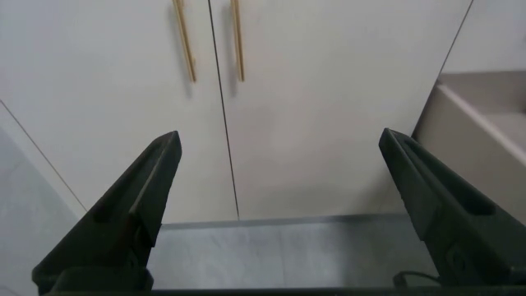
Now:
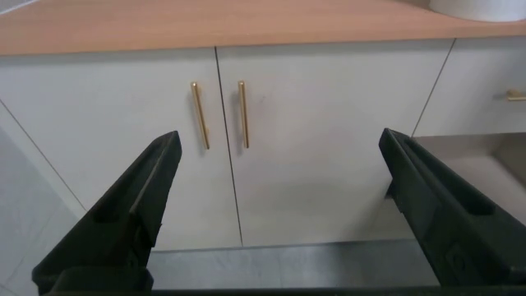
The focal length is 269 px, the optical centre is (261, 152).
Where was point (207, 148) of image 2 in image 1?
[193, 81]
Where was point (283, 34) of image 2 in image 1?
out of view
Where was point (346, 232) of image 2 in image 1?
[355, 203]
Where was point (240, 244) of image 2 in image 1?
[236, 218]
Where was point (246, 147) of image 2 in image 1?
[241, 81]
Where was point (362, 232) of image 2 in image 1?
[373, 203]
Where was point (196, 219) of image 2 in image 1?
[185, 184]
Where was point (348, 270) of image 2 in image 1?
[358, 249]
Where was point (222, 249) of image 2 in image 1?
[217, 227]
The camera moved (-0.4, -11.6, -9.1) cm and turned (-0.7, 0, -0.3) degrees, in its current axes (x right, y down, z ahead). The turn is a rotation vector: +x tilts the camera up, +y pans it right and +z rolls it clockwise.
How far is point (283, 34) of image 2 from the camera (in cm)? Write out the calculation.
Match in image 1: out of view, so can't triangulate
Depth ~ 40.0 cm
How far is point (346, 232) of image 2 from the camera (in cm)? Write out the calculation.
Match in image 1: (355, 203)
Lens distortion: small
Corrected for the turn = (355, 203) rotated by (0.7, 0, 0.3) degrees = (355, 200)
Disparity in y = 200 - 232 = -32 px
Pixels from centre = 200 - 152 = 48 px
Depth = (focal length * move down - pixels from centre * move ahead) / disparity = (269 * (-11.6) - 48 * (-9.1)) / (-32) = (-3120.4 - (-436.8)) / (-32) = -2683.6 / (-32) = 83.9 cm
